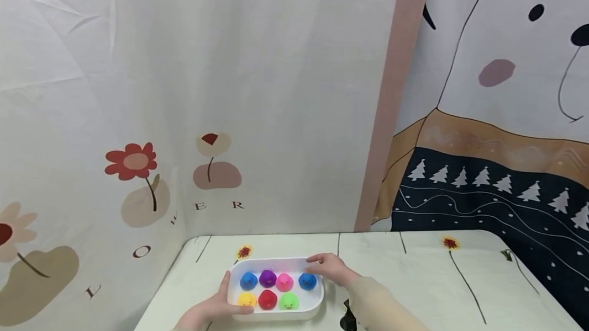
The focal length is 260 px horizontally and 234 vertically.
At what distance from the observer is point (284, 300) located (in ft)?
1.977

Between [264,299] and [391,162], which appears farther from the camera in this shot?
[391,162]

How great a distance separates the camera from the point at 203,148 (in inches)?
27.18

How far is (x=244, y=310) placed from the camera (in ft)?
1.829

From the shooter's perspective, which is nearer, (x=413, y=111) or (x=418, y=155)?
(x=413, y=111)

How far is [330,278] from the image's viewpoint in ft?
1.834

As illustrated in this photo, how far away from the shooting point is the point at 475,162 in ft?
2.266

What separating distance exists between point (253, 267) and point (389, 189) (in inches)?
17.91

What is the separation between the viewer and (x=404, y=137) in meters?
0.656

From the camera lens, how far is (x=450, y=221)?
80.0 centimetres

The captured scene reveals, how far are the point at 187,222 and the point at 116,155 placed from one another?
0.355 m

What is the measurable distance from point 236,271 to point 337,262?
287mm

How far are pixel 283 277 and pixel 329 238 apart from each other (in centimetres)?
22.8

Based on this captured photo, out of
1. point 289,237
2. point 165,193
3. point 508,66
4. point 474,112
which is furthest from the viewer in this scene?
point 289,237

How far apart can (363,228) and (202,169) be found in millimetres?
533

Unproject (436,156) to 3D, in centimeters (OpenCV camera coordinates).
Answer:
(37.9, -2.7, 68.9)

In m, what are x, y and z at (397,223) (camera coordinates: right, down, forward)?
(0.326, 0.204, 0.809)

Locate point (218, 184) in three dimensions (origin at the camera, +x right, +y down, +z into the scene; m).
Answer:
(-0.222, 0.061, 0.760)

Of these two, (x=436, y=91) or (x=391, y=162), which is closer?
(x=436, y=91)

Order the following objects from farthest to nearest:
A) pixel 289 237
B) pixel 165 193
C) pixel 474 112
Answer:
pixel 289 237
pixel 165 193
pixel 474 112

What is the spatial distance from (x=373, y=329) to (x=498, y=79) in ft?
1.992

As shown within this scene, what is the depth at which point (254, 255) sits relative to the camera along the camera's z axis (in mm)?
784

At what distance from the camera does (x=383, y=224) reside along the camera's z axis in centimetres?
80.8
